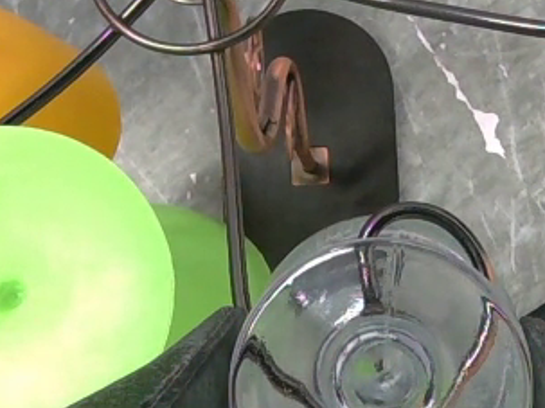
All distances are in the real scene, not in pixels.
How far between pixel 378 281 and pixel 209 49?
3.43 inches

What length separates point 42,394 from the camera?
0.527ft

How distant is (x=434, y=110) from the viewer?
19.54 inches

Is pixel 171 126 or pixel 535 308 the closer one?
pixel 535 308

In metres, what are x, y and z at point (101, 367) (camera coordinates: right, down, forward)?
(-0.037, 0.036, 0.160)

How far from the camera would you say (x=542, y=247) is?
1.560 ft

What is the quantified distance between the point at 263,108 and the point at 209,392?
191mm

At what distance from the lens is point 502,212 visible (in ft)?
1.581

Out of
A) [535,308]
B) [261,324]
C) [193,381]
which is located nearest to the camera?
[193,381]

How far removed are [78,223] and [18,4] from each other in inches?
16.87

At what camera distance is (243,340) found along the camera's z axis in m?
0.138

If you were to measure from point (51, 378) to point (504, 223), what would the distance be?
384 millimetres

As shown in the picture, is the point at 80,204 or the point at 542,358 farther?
the point at 80,204

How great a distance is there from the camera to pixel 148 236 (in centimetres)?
16.3

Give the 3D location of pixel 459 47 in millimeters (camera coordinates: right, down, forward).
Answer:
(135, -113, 499)

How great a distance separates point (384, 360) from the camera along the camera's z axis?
13.3 cm

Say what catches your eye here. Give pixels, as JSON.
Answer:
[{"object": "clear wine glass", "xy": [378, 340]}]

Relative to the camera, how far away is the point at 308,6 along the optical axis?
20.33 inches
